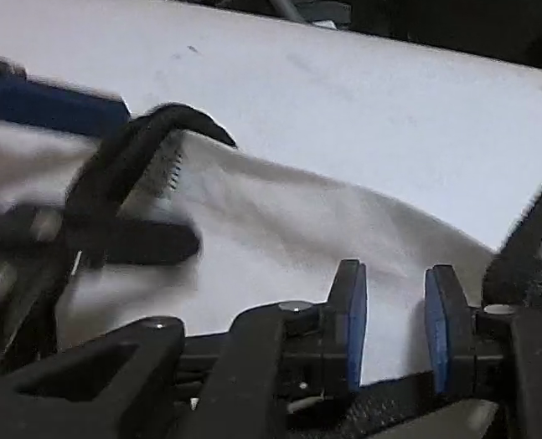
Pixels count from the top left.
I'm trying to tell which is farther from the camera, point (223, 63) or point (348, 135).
Point (223, 63).

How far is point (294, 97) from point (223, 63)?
4.9 cm.

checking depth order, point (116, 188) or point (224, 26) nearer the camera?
Point (116, 188).

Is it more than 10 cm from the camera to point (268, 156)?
Yes.

